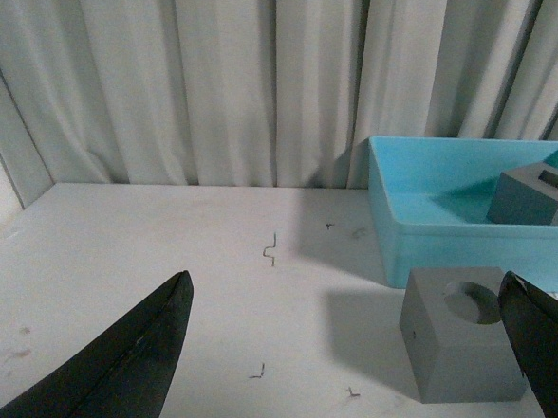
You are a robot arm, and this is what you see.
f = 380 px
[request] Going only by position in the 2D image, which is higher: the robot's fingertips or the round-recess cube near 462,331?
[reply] In the 2D image, the robot's fingertips appear higher than the round-recess cube near 462,331.
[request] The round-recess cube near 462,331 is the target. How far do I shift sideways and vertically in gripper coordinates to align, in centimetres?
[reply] Move 12.0 cm to the right and 17.8 cm down.
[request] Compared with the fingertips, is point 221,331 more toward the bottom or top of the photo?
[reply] Point 221,331 is nearer the bottom of the photo than the fingertips.
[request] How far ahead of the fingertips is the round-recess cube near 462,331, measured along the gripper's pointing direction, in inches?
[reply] 5.2 in in the pointing direction.
